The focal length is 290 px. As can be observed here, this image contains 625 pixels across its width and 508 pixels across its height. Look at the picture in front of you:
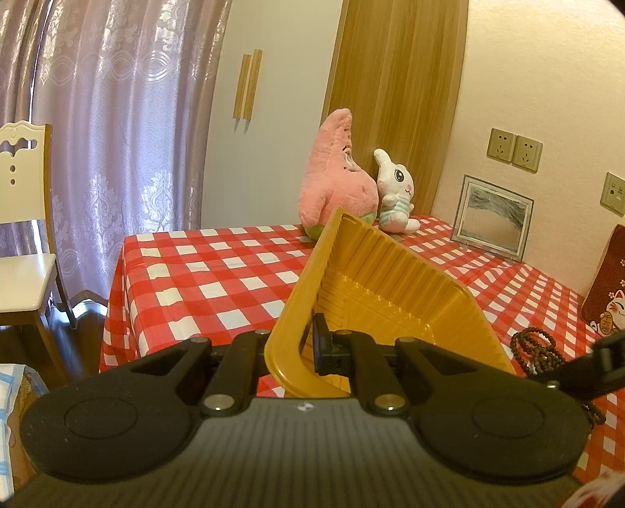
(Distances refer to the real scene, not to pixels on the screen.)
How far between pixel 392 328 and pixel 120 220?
4.159 feet

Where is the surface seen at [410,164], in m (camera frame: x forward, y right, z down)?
(0.749, 0.292, -0.231)

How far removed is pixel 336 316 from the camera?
26.5 centimetres

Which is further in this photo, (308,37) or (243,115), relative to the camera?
(243,115)

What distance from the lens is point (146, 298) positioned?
28.6cm

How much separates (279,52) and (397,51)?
306mm

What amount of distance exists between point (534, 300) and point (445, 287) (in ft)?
1.102

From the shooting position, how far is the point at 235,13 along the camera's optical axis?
87.7cm

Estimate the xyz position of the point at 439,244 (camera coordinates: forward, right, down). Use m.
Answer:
(0.654, 0.324, -0.008)

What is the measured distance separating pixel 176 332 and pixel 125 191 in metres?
1.131

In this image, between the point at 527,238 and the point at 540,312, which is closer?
the point at 540,312

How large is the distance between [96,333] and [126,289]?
3.752 ft

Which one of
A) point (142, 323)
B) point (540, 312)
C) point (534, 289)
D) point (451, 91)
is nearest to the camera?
point (142, 323)

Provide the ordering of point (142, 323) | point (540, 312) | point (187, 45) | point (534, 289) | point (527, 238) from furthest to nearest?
point (187, 45) > point (527, 238) > point (534, 289) > point (540, 312) > point (142, 323)

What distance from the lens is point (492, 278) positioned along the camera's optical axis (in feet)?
1.694

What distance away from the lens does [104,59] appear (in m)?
0.777

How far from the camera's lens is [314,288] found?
16.0 cm

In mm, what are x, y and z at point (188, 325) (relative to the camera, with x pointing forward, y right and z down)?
(264, -115, 77)

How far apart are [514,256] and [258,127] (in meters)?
0.790

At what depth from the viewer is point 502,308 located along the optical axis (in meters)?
0.415

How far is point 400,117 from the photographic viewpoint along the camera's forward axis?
64.9 centimetres

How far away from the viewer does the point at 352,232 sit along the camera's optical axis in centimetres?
33.3

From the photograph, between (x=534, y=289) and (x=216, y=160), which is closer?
(x=534, y=289)
